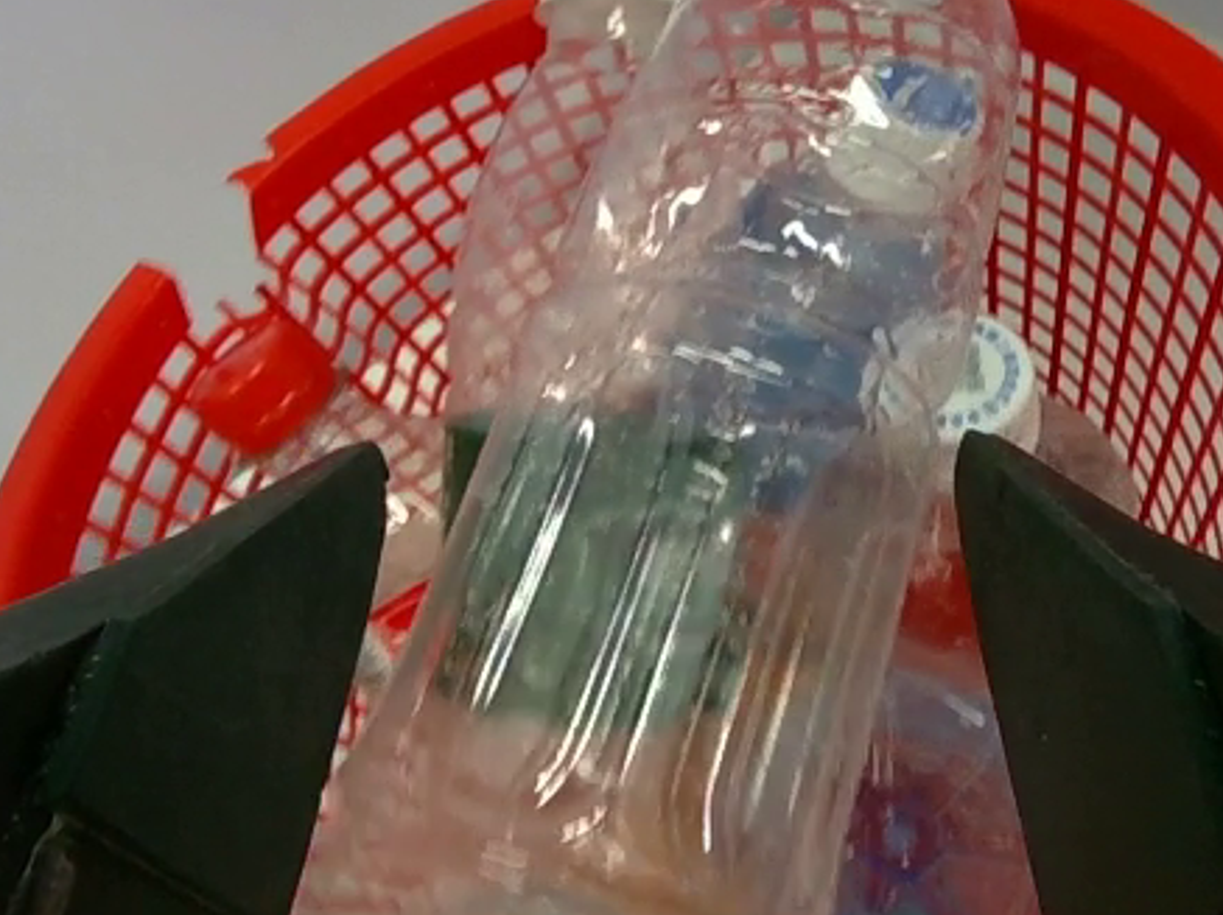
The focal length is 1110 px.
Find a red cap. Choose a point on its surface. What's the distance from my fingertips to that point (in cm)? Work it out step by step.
Where the fingertips would meet: at (669, 464), depth ~ 14.9 cm
Red cap: at (258, 395), depth ~ 23.8 cm
Forward = object depth - fingertip depth = 23.8 - 14.9 = 8.9 cm
Right of the fingertips ~ -9.2 cm
Down from the fingertips ~ -0.3 cm
Straight-line distance = sqrt(forward**2 + right**2 + down**2) = sqrt(8.9**2 + (-9.2)**2 + (-0.3)**2) = 12.8 cm
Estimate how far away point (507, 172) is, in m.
0.23
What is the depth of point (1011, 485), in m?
0.12
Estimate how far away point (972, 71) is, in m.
0.19
